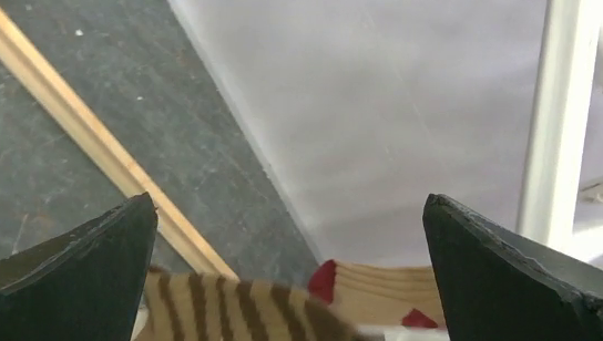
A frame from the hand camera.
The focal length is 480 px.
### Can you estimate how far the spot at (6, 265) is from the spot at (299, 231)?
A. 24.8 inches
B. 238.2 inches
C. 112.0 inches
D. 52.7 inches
A.

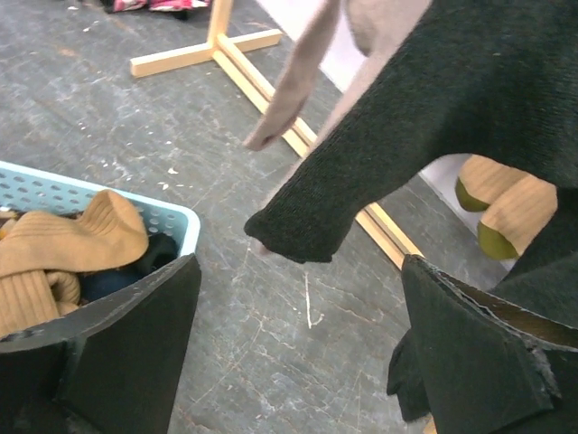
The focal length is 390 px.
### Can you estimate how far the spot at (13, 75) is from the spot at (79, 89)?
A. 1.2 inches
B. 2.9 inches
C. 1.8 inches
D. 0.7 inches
B.

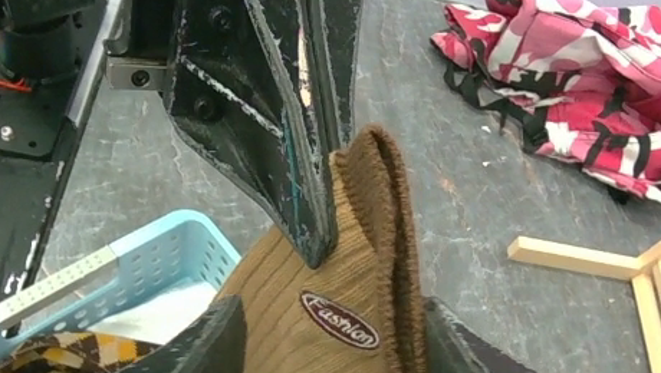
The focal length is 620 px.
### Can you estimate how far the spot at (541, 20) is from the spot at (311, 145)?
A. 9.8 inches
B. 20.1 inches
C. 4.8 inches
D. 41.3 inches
B.

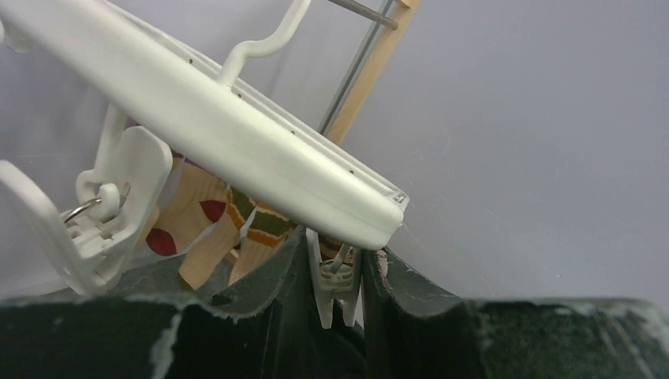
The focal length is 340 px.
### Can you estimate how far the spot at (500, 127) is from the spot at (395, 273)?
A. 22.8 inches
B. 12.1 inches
A.

